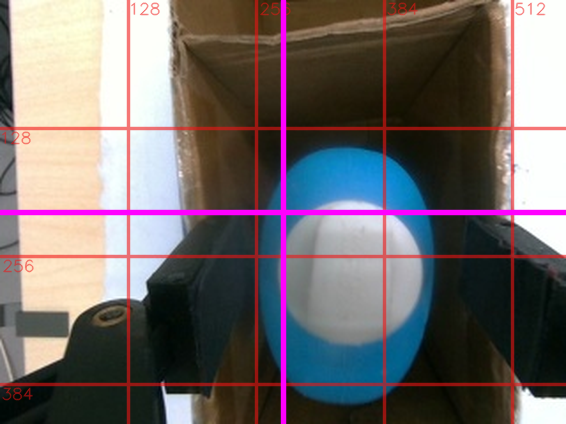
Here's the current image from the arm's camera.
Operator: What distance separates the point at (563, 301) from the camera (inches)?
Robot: 2.5 in.
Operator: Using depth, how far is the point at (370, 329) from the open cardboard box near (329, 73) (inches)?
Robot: 4.3 in.
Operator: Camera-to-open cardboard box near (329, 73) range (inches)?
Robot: 6.1 in.
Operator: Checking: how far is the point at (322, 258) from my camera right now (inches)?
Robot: 3.2 in.
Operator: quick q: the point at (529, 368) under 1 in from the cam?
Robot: No.
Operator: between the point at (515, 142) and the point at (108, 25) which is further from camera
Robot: The point at (108, 25).
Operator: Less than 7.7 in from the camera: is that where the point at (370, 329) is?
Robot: Yes.
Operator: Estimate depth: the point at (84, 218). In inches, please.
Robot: 12.7 in.
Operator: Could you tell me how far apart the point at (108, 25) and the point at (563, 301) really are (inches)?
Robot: 13.8 in.
